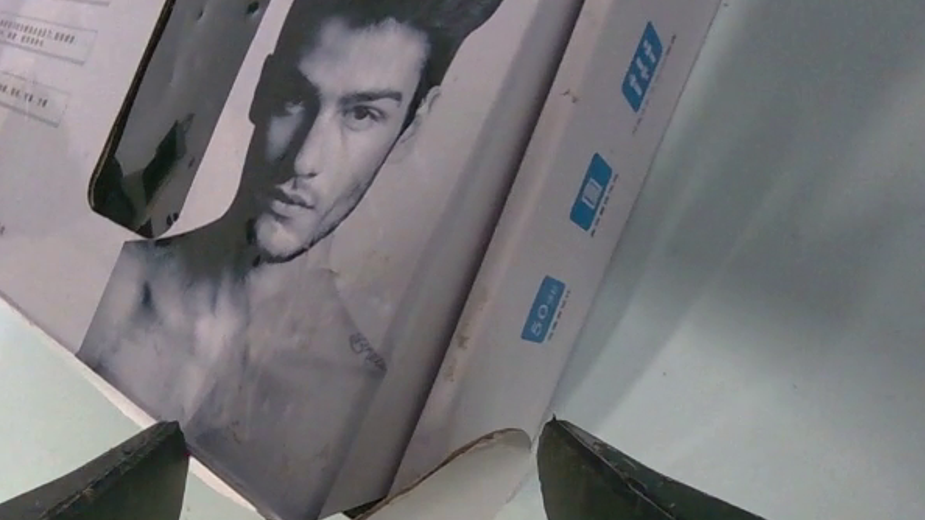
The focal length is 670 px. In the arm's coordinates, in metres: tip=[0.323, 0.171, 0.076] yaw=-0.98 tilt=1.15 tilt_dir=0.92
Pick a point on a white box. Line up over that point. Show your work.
White box: pixel (315, 167)
Where the gripper would land: (361, 433)
Offset right in the image ≈ 0.000 m
Offset up in the image ≈ 0.057 m
Image right, in the arm's axes = (cos(yaw), sin(yaw)) = (cos(-0.98), sin(-0.98)) = (0.557, -0.830)
Image up, in the arm's axes = (-sin(yaw), cos(yaw)) = (0.830, 0.557)
Move = offset right × image right + offset up × image up = 0.000 × (0.557, -0.830) + 0.057 × (0.830, 0.557) = (0.047, 0.032) m
Goal = tip + move = (0.323, 0.171) + (0.047, 0.032) = (0.370, 0.203) m
Distance to move = √(0.047² + 0.032²) = 0.057 m
Lined up already (within 0.02 m)? 0.057 ≥ 0.02, so no
